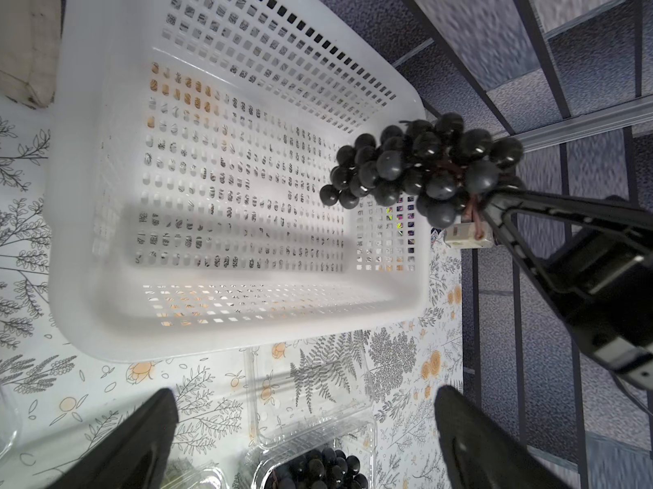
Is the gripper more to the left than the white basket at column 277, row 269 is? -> No.
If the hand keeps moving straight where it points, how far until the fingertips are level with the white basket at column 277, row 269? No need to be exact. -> ~21 centimeters.
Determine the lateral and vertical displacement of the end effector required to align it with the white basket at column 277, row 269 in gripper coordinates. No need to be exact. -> Left 3 centimeters, down 8 centimeters.
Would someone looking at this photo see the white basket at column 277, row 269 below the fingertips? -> No.
